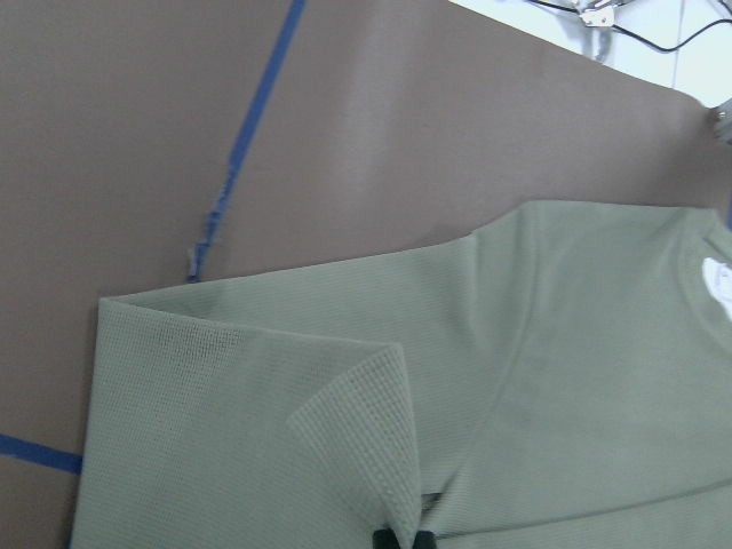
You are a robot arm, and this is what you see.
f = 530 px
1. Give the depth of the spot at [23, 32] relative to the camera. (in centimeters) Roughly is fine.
35 centimeters
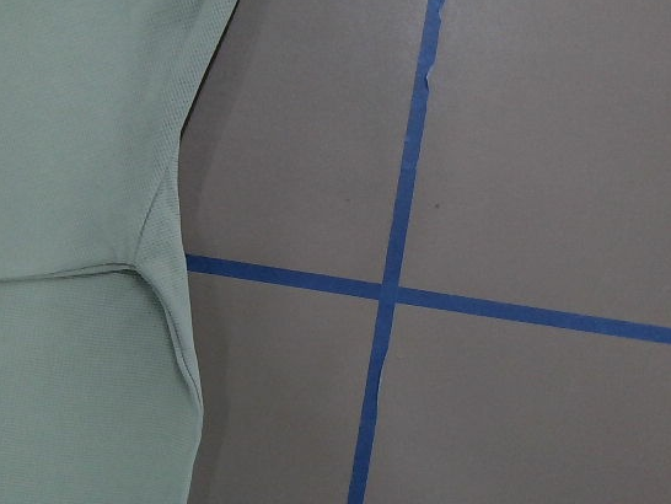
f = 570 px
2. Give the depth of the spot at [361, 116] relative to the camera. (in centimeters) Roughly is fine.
35 centimeters
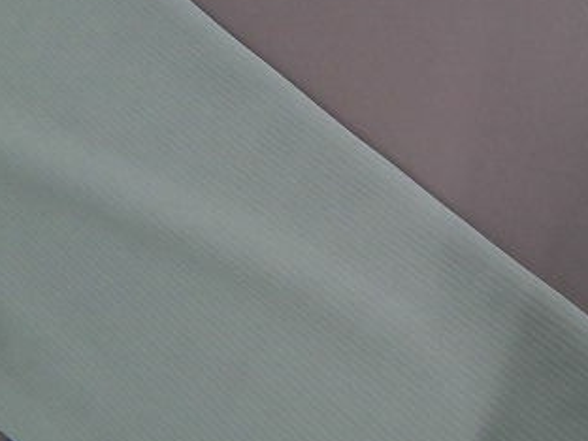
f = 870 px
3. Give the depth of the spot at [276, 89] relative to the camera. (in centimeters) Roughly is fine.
31 centimeters
